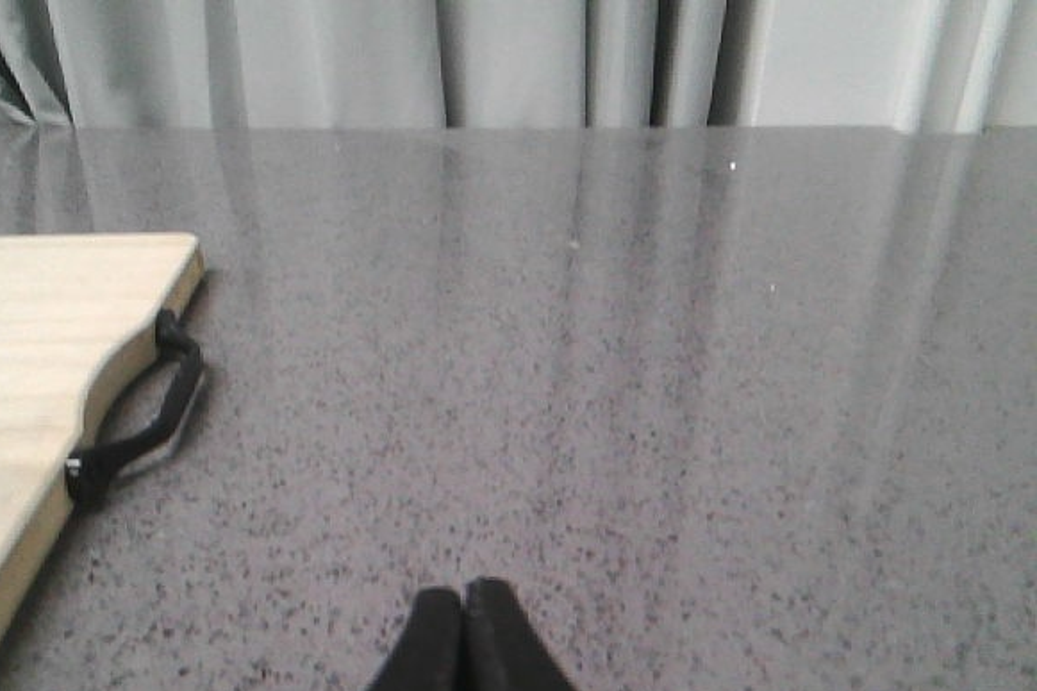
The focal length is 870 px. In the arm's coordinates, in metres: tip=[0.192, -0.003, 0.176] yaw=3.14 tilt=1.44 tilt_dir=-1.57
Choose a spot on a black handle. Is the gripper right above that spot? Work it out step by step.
Black handle: at (91, 468)
Going straight down, the gripper lands: below the image
Gap right in the image ≈ -0.108 m
Gap up in the image ≈ 0.125 m
Image right, in the arm's axes = (cos(yaw), sin(yaw)) = (cos(3.14), sin(3.14)) = (-1.000, 0.002)
Image up, in the arm's axes = (-sin(yaw), cos(yaw)) = (-0.002, -1.000)
Move = gap right · image right + gap up · image up = -0.108 · (-1.000, 0.002) + 0.125 · (-0.002, -1.000) = (0.108, -0.125) m
Goal = tip + move = (0.192, -0.003) + (0.108, -0.125) = (0.300, -0.128) m
Length of the move = √(0.108² + (-0.125)²) = 0.165 m
Lined up (within 0.02 m)? 0.165 ≥ 0.02, so no
